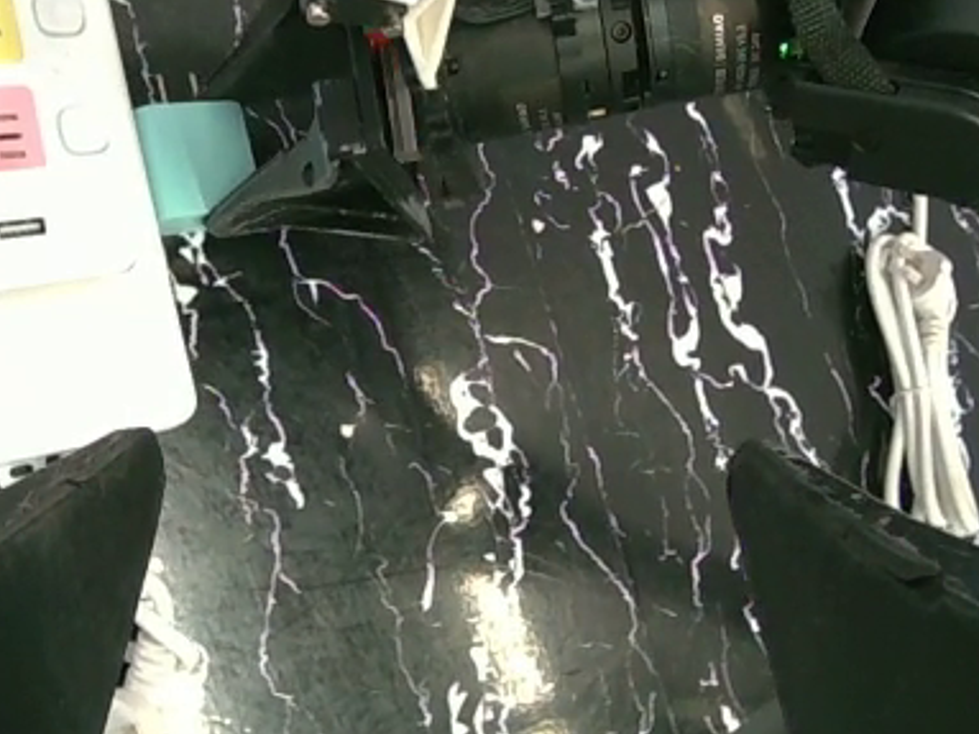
How far would my fingertips travel in a straight line to get to the white power strip seen at (31, 259)? Round it. Approx. 22 cm
Is the teal plug seen at (195, 147) right of the gripper or left of it? Left
How far must the jaws travel forward to reach the level of the teal plug seen at (195, 147)? Round it. Approx. 20 cm
